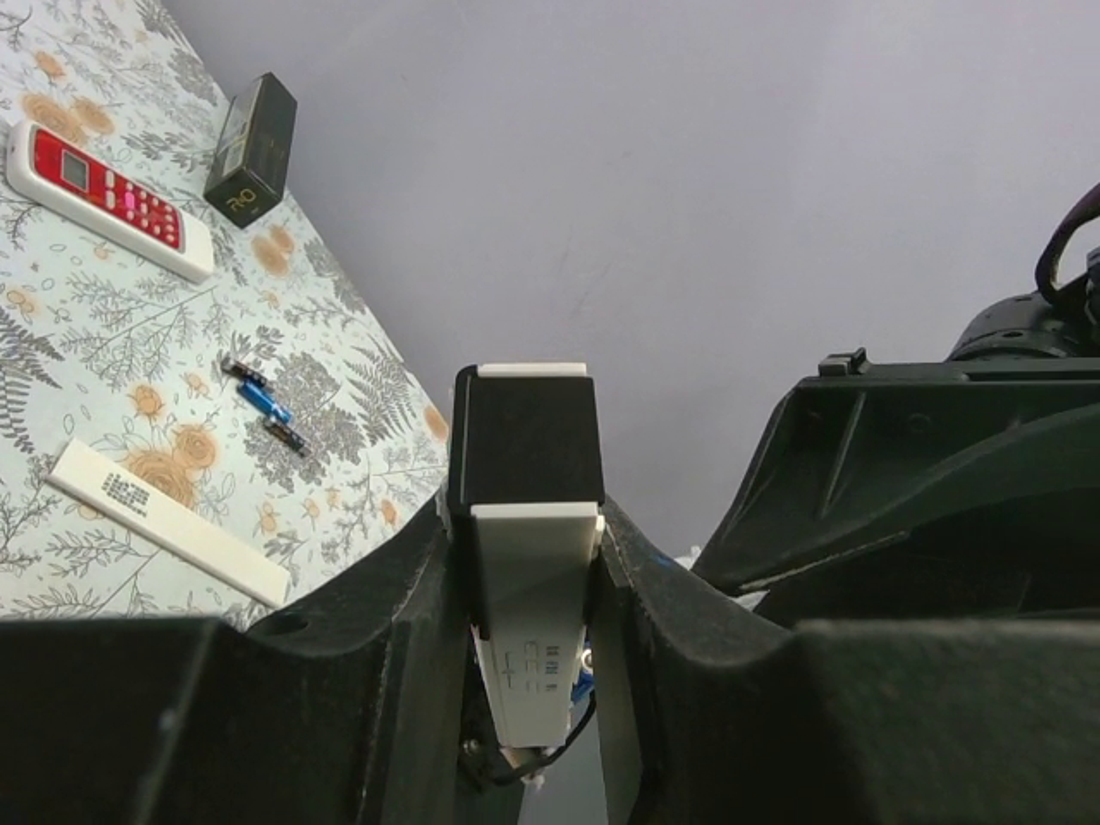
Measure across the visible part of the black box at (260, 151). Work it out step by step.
Physical span: about 6.7 cm
Edge pixels: (218, 140), (288, 159)
Apparent span = sqrt((288 - 218)^2 + (159 - 140)^2) = 73 px
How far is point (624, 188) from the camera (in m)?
0.69
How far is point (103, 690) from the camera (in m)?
0.03
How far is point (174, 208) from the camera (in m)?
0.48
